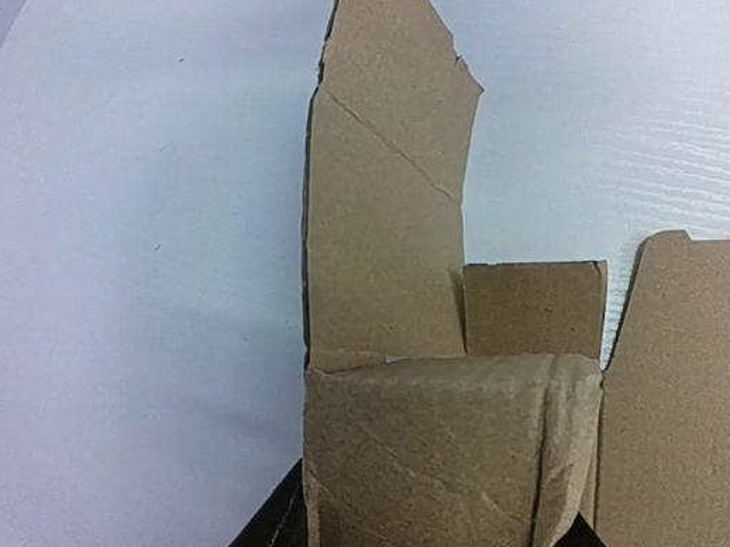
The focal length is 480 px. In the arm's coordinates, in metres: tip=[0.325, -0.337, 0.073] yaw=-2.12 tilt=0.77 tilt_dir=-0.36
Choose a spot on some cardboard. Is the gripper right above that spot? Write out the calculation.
Cardboard: pixel (450, 461)
Going straight down, the gripper lands at: (417, 482)
Error right in the picture ≈ 0.010 m
Error up in the picture ≈ 0.009 m
Picture right, in the arm's axes = (cos(yaw), sin(yaw)) = (cos(-2.12), sin(-2.12)) = (-0.522, -0.853)
Picture up, in the arm's axes = (-sin(yaw), cos(yaw)) = (0.853, -0.522)
Move = error right * picture right + error up * picture up = 0.010 * (-0.522, -0.853) + 0.009 * (0.853, -0.522) = (0.002, -0.013) m
New position = tip + move = (0.325, -0.337) + (0.002, -0.013) = (0.327, -0.350) m
Length of the move = sqrt(0.002^2 + (-0.013)^2) = 0.013 m
Lined up (within 0.02 m)? 0.013 < 0.02, so yes
